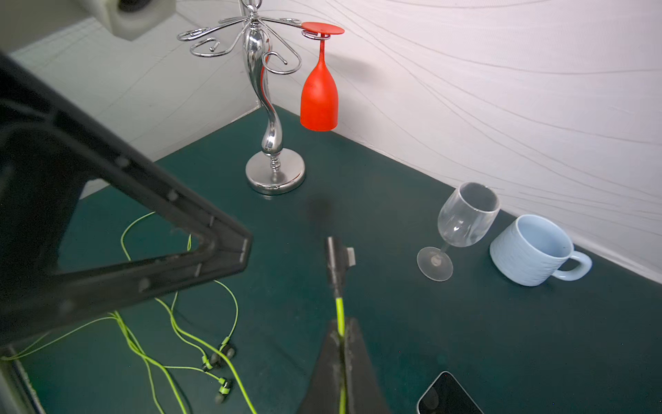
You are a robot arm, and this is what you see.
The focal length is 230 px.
[request] Which of these is closer to the viewer: the point at (x=168, y=183) or the point at (x=166, y=387)?
[reply] the point at (x=168, y=183)
[request] Quick one: how much further out is the point at (x=312, y=175) than the point at (x=308, y=226)?
[reply] approximately 4.6 inches
[request] What distance is the point at (x=422, y=265) from the camera at?
[reply] approximately 18.5 inches
[request] Does the point at (x=478, y=309) appear closer to the camera than the point at (x=509, y=153) in this picture? Yes or no?
[reply] yes
[request] Length of the straight line joining the point at (x=509, y=153) and the point at (x=168, y=183)?
[reply] approximately 23.9 inches
